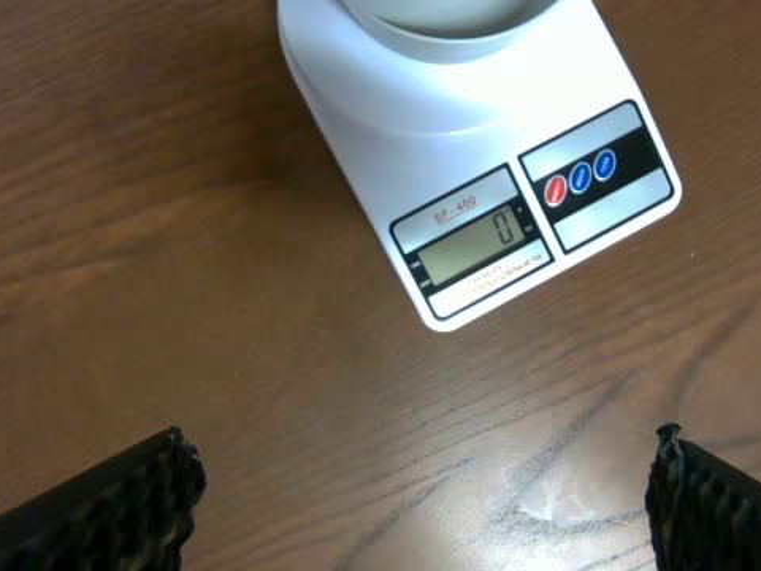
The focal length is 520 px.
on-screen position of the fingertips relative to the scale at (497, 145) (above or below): Below.
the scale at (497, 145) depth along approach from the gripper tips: 189 mm.
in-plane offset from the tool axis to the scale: 33 mm to the right, 23 mm up.
